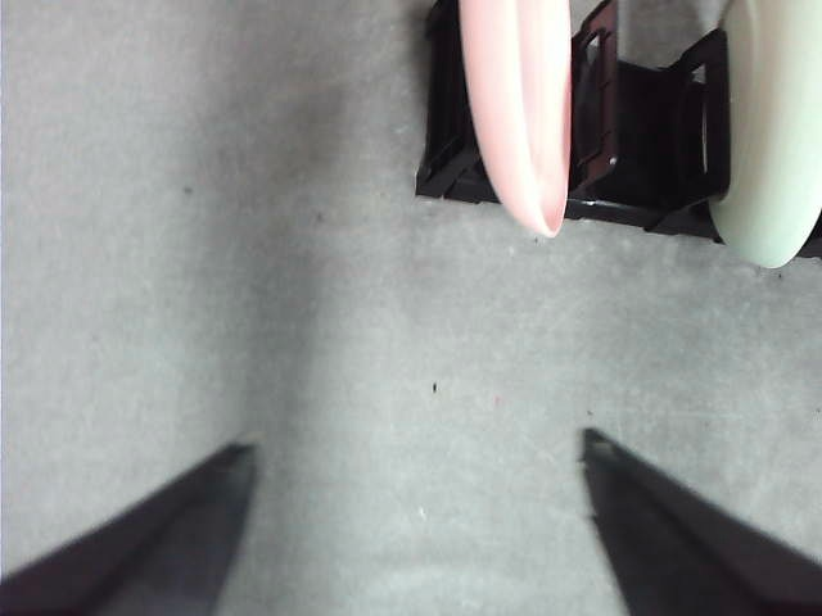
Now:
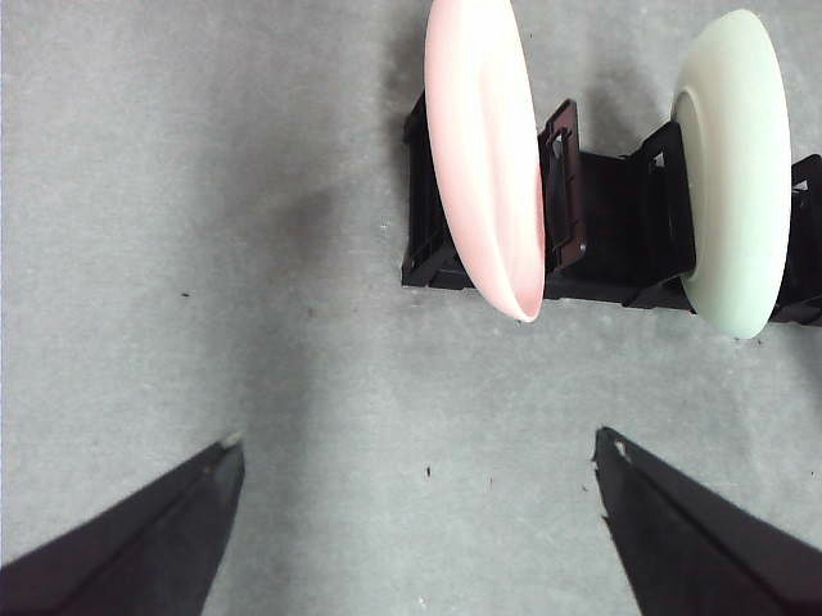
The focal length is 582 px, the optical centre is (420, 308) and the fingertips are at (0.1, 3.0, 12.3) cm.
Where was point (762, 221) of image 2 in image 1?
[808, 140]
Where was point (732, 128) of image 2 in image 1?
[789, 33]
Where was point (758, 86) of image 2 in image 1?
out of view
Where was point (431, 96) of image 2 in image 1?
out of view
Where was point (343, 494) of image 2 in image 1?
[348, 405]
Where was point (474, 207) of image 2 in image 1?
[502, 108]
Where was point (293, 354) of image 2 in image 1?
[300, 261]
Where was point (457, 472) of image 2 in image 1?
[464, 390]
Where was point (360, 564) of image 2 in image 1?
[362, 472]
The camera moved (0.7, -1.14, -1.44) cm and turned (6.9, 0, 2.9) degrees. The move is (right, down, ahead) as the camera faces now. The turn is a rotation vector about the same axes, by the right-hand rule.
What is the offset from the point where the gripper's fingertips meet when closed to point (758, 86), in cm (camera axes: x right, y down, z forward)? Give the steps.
Match in image 1: out of view, so can't triangulate
Depth by eye ≈ 28.6 cm
Right of the camera = (x - centre x) × depth / focal length = (758 - 420) × 28.6 / 582 = 16.6 cm
Down from the camera = (y - centre y) × depth / focal length = (86 - 308) × 28.6 / 582 = -10.9 cm
From the fingertips = (right, down, depth) - fingertips = (16.6, -10.9, 28.6) - (0.1, 3.0, 12.3) = (16.5, -13.9, 16.3) cm
Between the fingers? no
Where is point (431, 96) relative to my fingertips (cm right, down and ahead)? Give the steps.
Match in image 1: out of view, so can't triangulate
Depth by eye ≈ 25.8 cm
Right of the camera = (x - centre x) × depth / focal length = (431 - 420) × 25.8 / 582 = 0.5 cm
Down from the camera = (y - centre y) × depth / focal length = (96 - 308) × 25.8 / 582 = -9.4 cm
From the fingertips = (right, down, depth) - fingertips = (0.5, -9.4, 25.8) - (0.1, 3.0, 12.3) = (0.4, -12.4, 13.5) cm
Between the fingers? no
